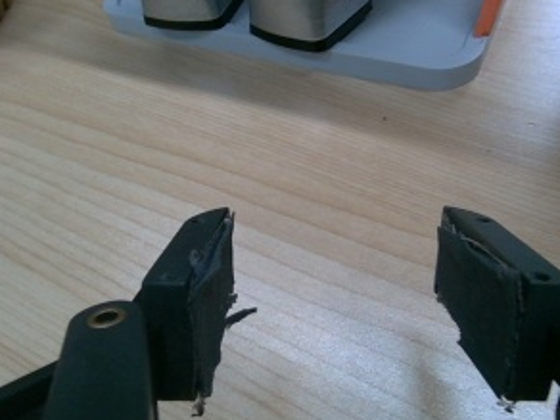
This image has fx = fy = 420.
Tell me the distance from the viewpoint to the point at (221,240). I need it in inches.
3.4 in
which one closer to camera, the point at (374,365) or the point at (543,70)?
The point at (374,365)
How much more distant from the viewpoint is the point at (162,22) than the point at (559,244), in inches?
4.0 in
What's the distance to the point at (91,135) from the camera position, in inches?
8.6 in
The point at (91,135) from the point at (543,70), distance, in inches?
8.9 in
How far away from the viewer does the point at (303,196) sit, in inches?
6.8 in
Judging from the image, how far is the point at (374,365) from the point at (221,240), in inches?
2.9 in
